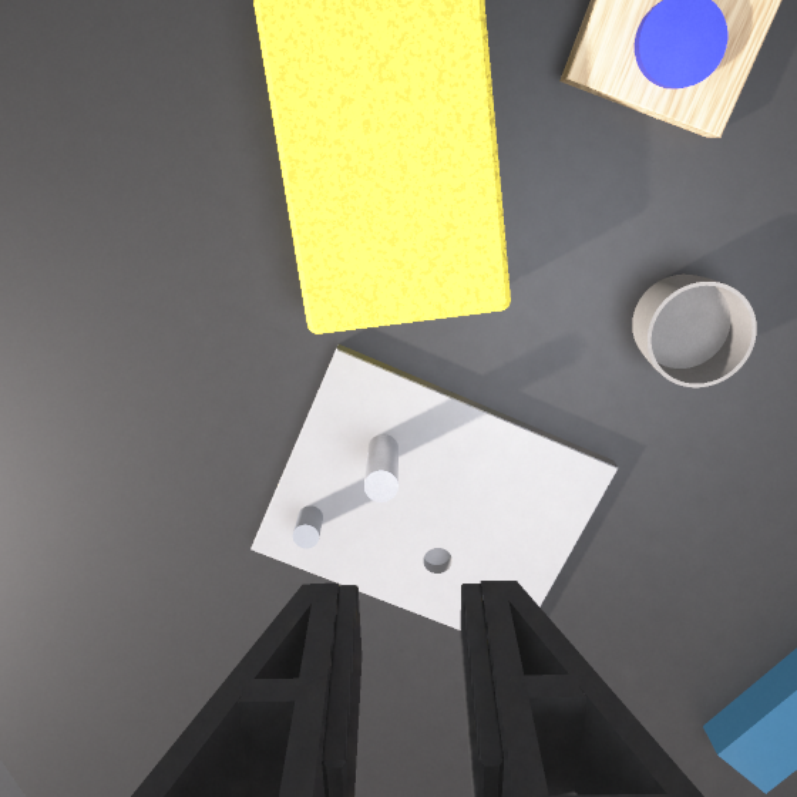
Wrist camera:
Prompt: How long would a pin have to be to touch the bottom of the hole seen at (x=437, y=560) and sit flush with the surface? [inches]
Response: 0.3

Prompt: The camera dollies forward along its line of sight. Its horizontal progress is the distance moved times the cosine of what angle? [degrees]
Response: 72

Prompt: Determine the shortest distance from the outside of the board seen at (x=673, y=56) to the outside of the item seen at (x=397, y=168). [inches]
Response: 1.1

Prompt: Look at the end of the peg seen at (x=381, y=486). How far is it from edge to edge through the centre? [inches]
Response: 0.5

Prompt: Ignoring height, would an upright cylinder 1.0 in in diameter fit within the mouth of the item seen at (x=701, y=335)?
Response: Yes

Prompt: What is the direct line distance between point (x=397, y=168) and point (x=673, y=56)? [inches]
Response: 4.0

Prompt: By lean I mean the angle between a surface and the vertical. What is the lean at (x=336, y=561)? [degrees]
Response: 90

